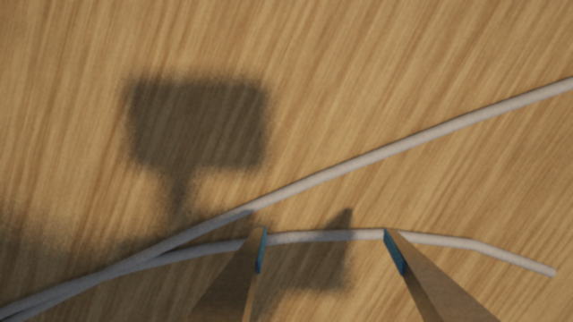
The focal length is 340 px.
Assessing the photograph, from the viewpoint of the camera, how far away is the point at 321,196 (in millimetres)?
158

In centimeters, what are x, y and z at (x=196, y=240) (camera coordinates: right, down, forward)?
(-4.3, 3.8, 16.5)

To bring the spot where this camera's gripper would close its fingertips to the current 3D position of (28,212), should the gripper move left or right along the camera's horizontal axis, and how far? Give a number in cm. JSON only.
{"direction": "left", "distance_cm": 13.5}

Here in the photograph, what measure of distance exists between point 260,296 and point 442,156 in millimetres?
110

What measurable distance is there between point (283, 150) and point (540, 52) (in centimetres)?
11.3

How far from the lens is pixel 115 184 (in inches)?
6.21

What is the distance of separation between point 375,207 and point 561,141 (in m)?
0.085

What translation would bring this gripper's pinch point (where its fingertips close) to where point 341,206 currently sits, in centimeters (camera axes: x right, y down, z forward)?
(1.2, -0.5, 3.8)

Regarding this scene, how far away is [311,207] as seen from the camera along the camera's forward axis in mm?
159

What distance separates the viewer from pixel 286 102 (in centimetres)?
14.7

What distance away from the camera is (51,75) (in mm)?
145

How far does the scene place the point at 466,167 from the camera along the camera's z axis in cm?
15.3

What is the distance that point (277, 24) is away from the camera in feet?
0.454

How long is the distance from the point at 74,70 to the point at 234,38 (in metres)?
0.069

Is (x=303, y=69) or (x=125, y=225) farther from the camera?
(x=125, y=225)

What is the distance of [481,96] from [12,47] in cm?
19.6

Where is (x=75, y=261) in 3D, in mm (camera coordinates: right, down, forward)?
(-104, 50, 169)

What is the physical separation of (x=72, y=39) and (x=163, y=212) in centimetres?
8.2

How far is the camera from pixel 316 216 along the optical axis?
0.161m

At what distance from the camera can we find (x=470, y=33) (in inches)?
5.44

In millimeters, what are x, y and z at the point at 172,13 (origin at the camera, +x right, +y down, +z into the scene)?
(-46, -59, 138)

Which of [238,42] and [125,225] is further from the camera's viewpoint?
[125,225]

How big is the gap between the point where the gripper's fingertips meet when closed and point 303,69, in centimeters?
6.8
